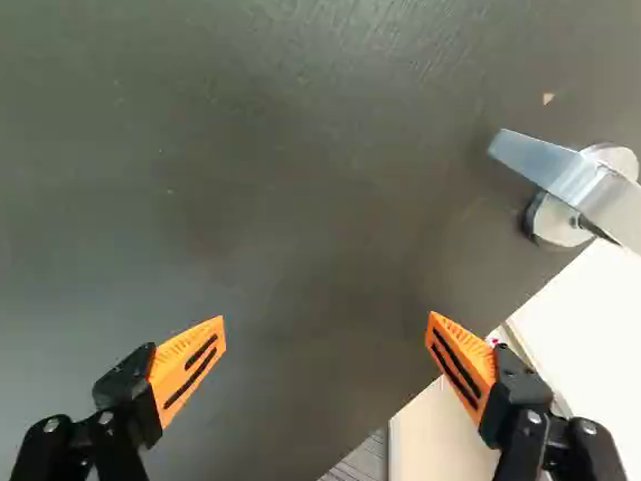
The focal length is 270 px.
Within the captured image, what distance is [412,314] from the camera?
0.237m

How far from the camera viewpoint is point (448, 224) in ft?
0.613

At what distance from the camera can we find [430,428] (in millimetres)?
961

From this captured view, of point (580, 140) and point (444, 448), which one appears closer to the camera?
point (580, 140)

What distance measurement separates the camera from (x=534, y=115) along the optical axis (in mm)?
154

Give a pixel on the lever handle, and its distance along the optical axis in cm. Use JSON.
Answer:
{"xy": [596, 188], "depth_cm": 11.8}

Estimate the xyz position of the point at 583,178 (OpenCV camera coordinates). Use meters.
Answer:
(0.117, -0.028, 0.119)

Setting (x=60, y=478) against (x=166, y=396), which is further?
(x=166, y=396)

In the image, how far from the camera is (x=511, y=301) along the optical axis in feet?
0.821

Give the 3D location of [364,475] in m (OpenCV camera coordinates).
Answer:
(0.158, 0.855, 0.902)

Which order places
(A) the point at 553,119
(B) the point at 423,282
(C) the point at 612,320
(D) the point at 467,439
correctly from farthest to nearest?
(D) the point at 467,439, (C) the point at 612,320, (B) the point at 423,282, (A) the point at 553,119

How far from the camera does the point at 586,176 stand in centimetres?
11.8

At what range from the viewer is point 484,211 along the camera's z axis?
0.611 ft

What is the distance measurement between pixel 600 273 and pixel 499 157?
74.2cm

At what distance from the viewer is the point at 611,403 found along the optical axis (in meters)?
0.445

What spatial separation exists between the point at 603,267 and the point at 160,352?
0.894 m

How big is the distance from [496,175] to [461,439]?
1.009m

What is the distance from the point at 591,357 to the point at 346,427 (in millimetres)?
557
